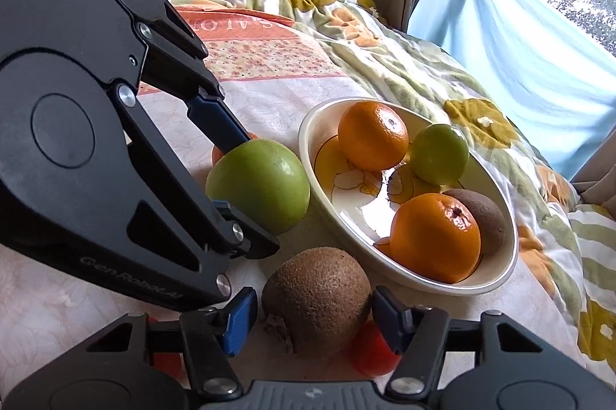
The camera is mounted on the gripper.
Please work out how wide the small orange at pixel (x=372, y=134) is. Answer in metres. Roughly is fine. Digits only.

0.06

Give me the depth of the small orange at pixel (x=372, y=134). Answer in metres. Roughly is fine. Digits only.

0.23

